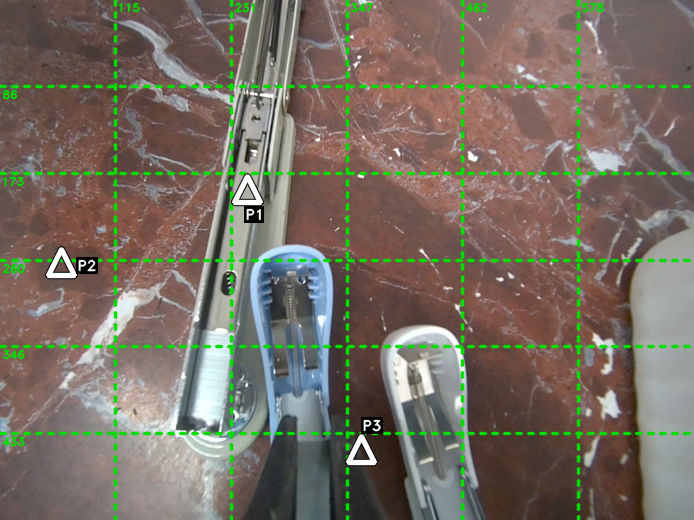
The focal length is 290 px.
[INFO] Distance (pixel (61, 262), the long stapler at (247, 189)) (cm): 10
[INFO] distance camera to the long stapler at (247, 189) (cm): 12
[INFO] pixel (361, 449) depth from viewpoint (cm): 12
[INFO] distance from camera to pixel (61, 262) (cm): 12
